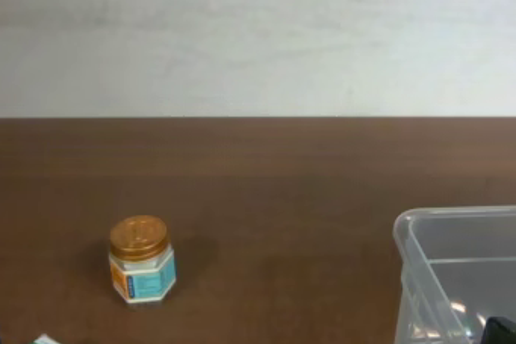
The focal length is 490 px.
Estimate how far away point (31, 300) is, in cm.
34.7
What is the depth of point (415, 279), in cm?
22.9
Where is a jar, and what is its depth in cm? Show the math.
Position in the image: (141, 250)
Endpoints: (142, 215), (142, 302)
Size in pixels = 302 - 215 = 87 px
Real size: about 5.9 cm
Distance = focal length * real size / size in pixels = 490 * 5.9 / 87 = 33.2 cm
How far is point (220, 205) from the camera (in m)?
0.46
